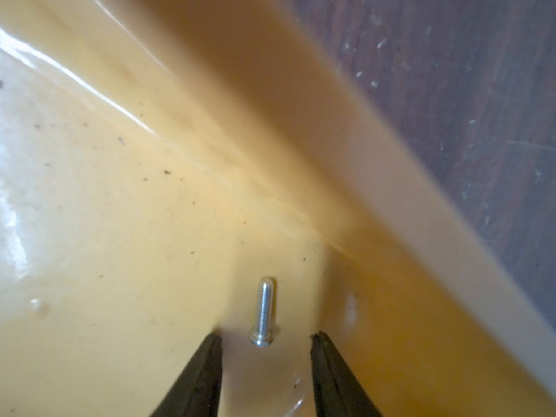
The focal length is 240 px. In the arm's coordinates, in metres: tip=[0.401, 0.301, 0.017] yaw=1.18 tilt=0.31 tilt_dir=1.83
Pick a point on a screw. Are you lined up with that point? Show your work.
Screw: at (261, 333)
Spot straight below the gripper: (261, 344)
Offset right in the image ≈ 0.000 m
Offset up in the image ≈ 0.005 m
Image right, in the arm's axes = (cos(yaw), sin(yaw)) = (cos(1.18), sin(1.18)) = (0.381, 0.925)
Image up, in the arm's axes = (-sin(yaw), cos(yaw)) = (-0.925, 0.381)
Move = offset right · image right + offset up · image up = 0.000 · (0.381, 0.925) + 0.005 · (-0.925, 0.381) = (-0.005, 0.002) m
Target = tip + move = (0.401, 0.301) + (-0.005, 0.002) = (0.396, 0.303) m
Length of the move = √((-0.005)² + 0.002²) = 0.005 m
Lined up (within 0.02 m)? 0.005 < 0.02, so yes
